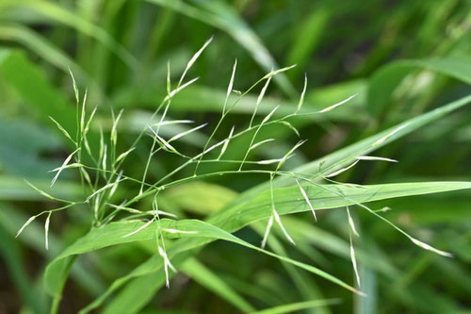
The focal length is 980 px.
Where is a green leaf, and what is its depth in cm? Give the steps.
Pixel: (215, 284)
Edges: (185, 262), (252, 310)
Span in the image = sqrt((252 - 185)^2 + (310 - 262)^2) = 82 px
Physical span: about 3.2 cm
Distance = focal length * physical span / span in the image = 980 * 3.2 / 82 = 38.2 cm
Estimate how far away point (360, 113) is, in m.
0.477
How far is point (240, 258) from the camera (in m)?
0.503
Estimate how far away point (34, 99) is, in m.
0.426
